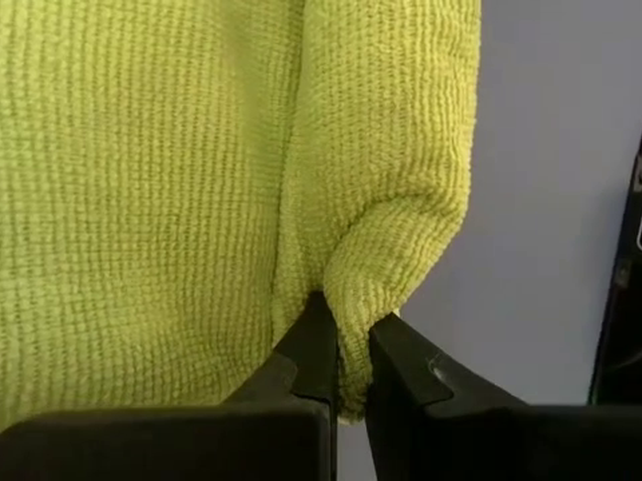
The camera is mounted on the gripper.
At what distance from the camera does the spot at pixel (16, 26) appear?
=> 3.0in or so.
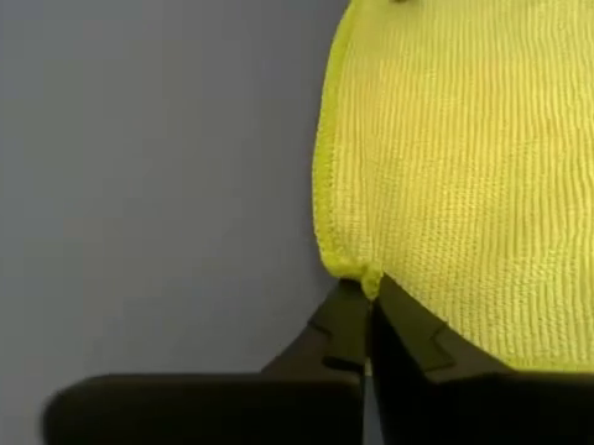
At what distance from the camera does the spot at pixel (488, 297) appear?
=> 4.7in or so.
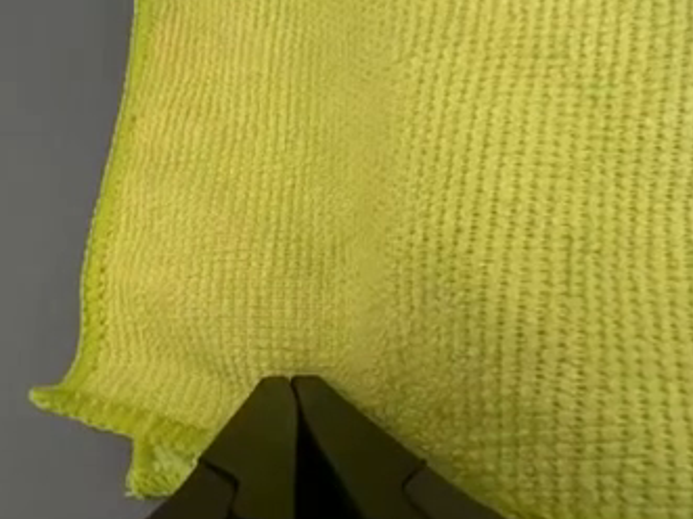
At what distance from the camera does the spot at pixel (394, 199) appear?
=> 3.7in or so.
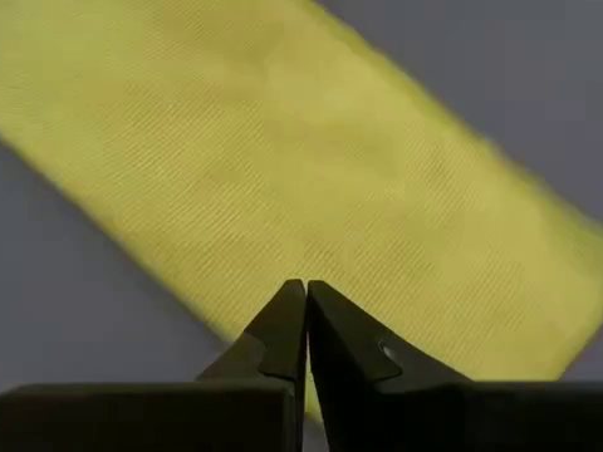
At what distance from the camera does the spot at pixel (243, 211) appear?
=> 6.2in or so.
